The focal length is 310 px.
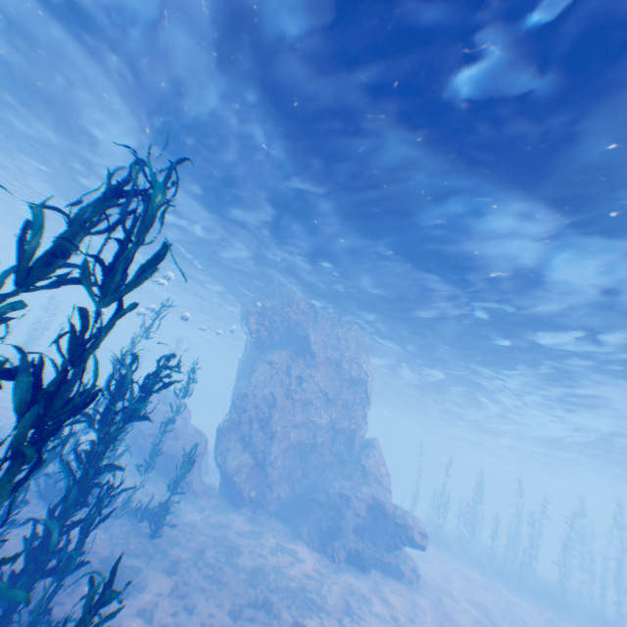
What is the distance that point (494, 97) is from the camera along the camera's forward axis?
7027 millimetres

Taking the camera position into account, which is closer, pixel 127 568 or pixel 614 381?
pixel 127 568

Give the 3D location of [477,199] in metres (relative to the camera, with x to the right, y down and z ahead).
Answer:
(5.01, -3.48, 9.57)

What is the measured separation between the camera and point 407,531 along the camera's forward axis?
1431 cm

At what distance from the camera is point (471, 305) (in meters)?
14.9

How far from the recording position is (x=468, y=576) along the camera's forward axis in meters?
21.1

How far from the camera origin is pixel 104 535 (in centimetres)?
912

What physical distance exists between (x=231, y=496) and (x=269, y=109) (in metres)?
17.3

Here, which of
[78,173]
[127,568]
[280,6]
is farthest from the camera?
[78,173]

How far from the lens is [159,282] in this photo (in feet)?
52.4

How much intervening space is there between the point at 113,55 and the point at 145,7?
2.52 metres

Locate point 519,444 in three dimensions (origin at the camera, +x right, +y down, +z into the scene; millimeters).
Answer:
(25901, 16427, 39375)

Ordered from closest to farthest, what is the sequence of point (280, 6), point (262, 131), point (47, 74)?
point (280, 6)
point (262, 131)
point (47, 74)

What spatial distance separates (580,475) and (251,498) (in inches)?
1974

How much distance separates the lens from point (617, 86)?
20.1ft

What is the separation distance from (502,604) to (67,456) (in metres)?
23.5

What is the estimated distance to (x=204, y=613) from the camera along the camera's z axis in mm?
7664

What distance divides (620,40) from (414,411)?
45752 mm

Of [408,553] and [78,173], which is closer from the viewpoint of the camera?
[408,553]

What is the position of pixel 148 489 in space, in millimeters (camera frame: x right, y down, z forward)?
(-7228, 7700, 13727)

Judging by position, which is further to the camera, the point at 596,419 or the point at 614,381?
the point at 596,419

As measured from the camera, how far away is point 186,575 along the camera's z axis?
8828 millimetres

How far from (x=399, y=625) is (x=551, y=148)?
50.0 feet
